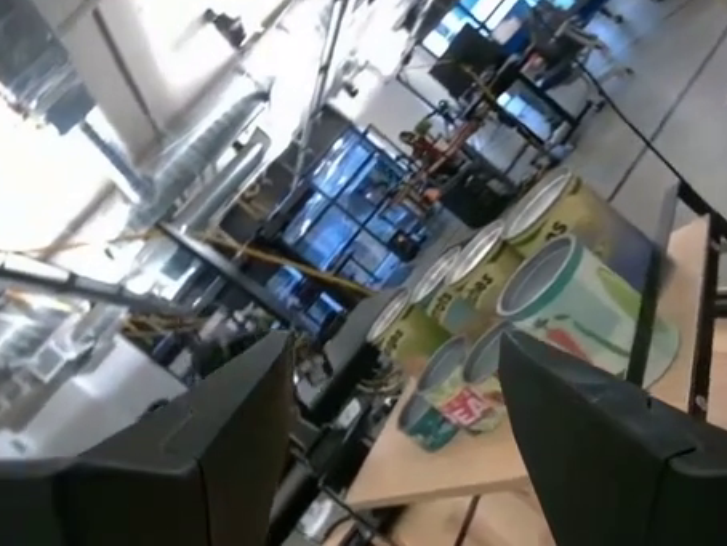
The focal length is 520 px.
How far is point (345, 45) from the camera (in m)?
4.709
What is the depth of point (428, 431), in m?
0.461
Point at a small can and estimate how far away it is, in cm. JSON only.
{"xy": [463, 407], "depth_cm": 40.9}
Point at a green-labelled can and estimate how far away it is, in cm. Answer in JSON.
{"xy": [489, 260], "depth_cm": 39.5}
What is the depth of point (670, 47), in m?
4.758
